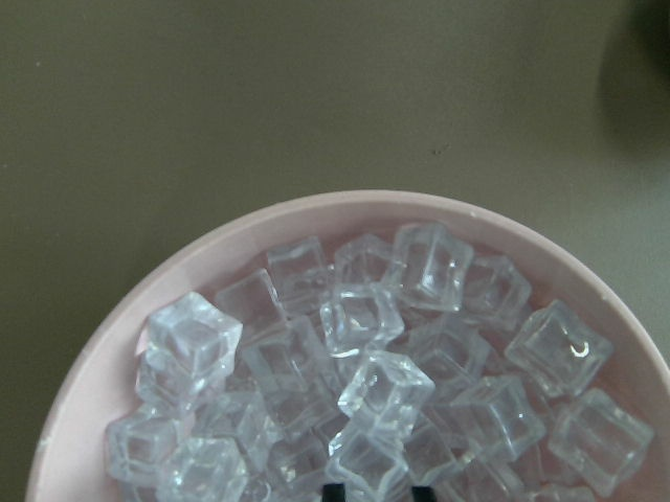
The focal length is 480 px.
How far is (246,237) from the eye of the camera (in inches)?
5.90

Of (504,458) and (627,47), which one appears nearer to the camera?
(504,458)

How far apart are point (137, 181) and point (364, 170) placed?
11.4cm

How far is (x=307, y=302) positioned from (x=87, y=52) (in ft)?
0.586

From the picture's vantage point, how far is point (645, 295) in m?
0.250

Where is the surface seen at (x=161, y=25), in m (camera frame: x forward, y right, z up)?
(0.247, -0.089, 0.114)

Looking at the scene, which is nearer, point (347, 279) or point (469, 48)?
point (347, 279)

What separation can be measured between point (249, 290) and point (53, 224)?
130 mm

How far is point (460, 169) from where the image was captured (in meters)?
0.249

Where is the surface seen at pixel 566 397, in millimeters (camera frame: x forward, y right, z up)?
(170, 81, -52)

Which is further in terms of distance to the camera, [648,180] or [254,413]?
[648,180]

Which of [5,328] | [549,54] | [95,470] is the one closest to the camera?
[95,470]

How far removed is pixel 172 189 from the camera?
24.2 cm

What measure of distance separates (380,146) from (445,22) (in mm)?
75

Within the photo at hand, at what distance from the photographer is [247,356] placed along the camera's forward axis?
0.175 metres

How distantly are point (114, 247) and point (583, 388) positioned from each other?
0.212 metres

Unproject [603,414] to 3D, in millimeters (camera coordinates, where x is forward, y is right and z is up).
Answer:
(163, 90, -56)

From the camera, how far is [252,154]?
0.245m

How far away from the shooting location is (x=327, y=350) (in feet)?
0.586

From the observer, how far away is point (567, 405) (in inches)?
6.59

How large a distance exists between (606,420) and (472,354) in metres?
0.048

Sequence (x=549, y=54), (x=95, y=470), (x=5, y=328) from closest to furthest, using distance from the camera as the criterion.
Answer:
(x=95, y=470) → (x=5, y=328) → (x=549, y=54)

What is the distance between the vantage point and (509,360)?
0.575 feet
